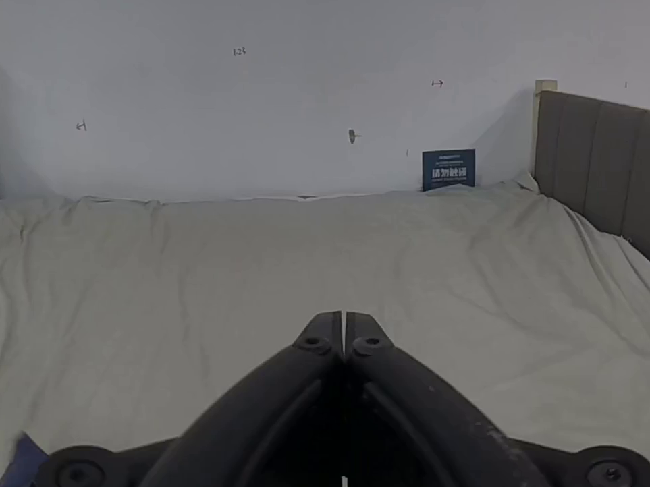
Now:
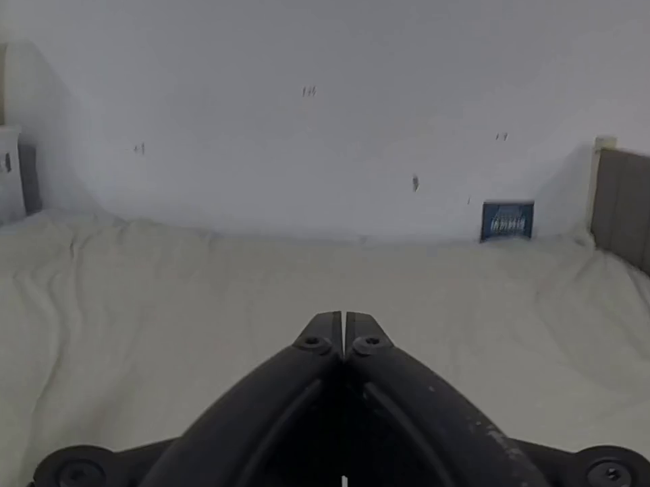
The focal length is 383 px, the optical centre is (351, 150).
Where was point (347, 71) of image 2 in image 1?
[276, 28]
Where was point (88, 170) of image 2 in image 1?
[35, 154]
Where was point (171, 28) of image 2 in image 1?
[100, 2]
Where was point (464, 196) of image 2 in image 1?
[402, 146]
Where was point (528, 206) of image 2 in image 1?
[469, 154]
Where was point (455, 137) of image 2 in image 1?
[389, 87]
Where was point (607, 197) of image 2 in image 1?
[548, 142]
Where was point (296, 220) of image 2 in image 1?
[237, 182]
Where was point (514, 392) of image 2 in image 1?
[439, 344]
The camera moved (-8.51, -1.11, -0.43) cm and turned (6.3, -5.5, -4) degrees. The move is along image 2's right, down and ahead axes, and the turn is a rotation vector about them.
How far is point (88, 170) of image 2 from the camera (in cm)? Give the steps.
Match in image 1: (35, 154)
Lens distortion: too large to triangulate
Estimated depth ≈ 129.7 cm
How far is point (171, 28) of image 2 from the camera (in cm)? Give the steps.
Match in image 1: (100, 2)
Lens distortion: too large to triangulate
Estimated depth ≈ 120.3 cm
